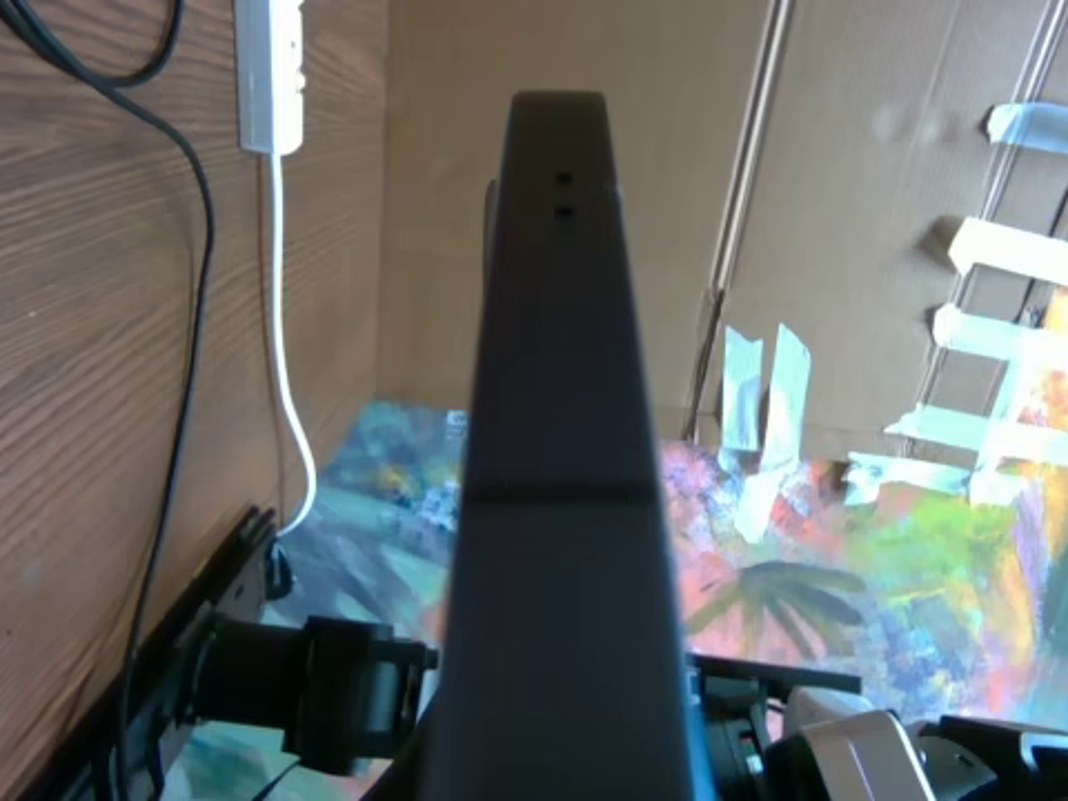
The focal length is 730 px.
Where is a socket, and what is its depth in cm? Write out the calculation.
Position in the image: (279, 36)
Opposite edges: (238, 78), (300, 76)
Apparent size = sqrt((300 - 238)^2 + (78 - 76)^2) = 62 px
Physical size ≈ 4.2 cm
Depth = focal length * physical size / apparent size = 730 * 4.2 / 62 = 49.5 cm
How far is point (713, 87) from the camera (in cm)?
82.7
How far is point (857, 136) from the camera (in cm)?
84.5
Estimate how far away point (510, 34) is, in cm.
81.6
